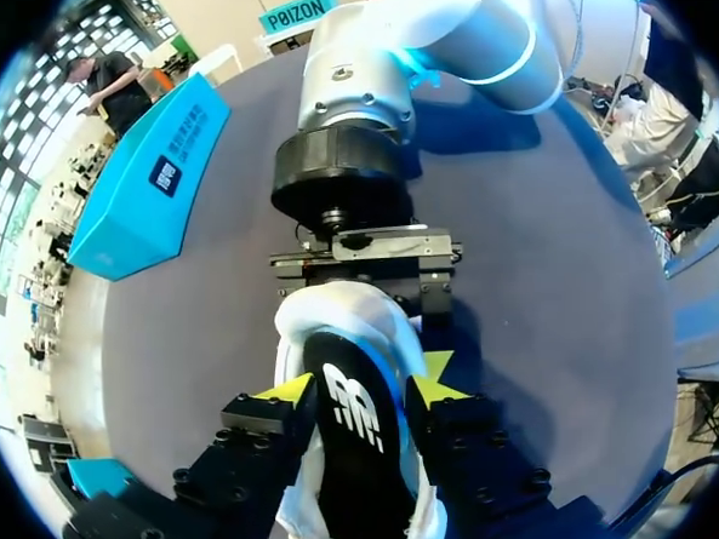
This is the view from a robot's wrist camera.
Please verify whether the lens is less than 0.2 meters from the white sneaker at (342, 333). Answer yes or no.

yes

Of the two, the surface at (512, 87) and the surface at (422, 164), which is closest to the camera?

surface at (512, 87)

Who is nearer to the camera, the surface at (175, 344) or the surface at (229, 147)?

surface at (175, 344)

